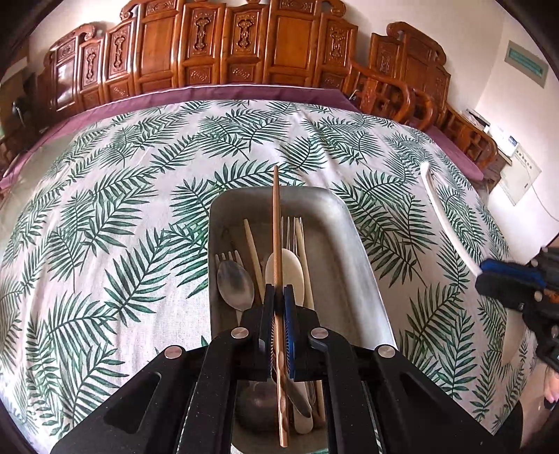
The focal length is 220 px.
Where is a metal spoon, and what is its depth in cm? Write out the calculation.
Position in the image: (236, 286)
Opposite edges: (222, 297), (251, 278)
Span in the image = √((251 − 222)² + (297 − 278)²) = 35 px
Physical span ≈ 2.9 cm
Depth = focal length × physical span ÷ span in the image = 220 × 2.9 ÷ 35 = 18.2 cm
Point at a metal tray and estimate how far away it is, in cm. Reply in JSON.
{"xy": [346, 295], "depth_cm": 19.5}
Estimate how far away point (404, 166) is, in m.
0.369
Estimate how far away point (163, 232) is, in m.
0.211
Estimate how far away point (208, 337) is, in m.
0.159
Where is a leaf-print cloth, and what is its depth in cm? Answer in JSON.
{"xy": [103, 275], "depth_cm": 17.0}
